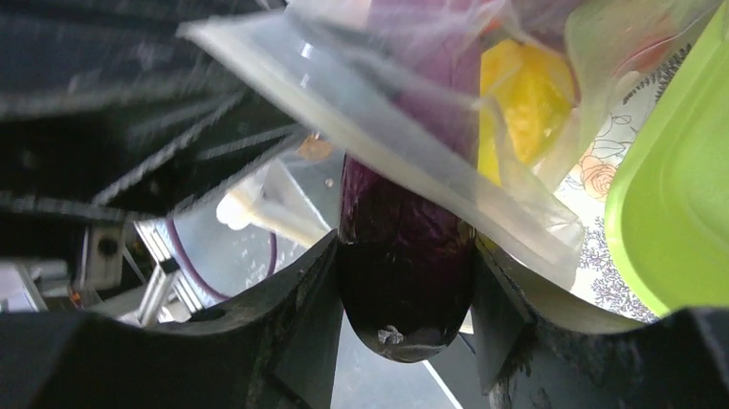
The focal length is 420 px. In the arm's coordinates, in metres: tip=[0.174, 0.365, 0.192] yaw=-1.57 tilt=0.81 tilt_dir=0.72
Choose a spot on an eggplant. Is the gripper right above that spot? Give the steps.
Eggplant: at (402, 309)
Where the gripper would land: (557, 147)
Gap right in the image ~ 0.021 m (measured parallel to the ground, though from here the point appears left of the landing spot)
Gap up in the image ~ -0.006 m
Image right, in the arm's axes = (cos(yaw), sin(yaw)) = (cos(-1.57), sin(-1.57)) = (0.001, -1.000)
Image up, in the arm's axes = (-sin(yaw), cos(yaw)) = (1.000, 0.001)
Move = gap right * image right + gap up * image up = 0.021 * (0.001, -1.000) + (-0.006) * (1.000, 0.001) = (-0.006, -0.021) m
Target = tip + move = (0.174, 0.365) + (-0.006, -0.021) = (0.168, 0.344) m
Length of the move = sqrt((-0.006)**2 + (-0.021)**2) = 0.022 m
Lined up (within 0.02 m)? 0.022 >= 0.02, so no
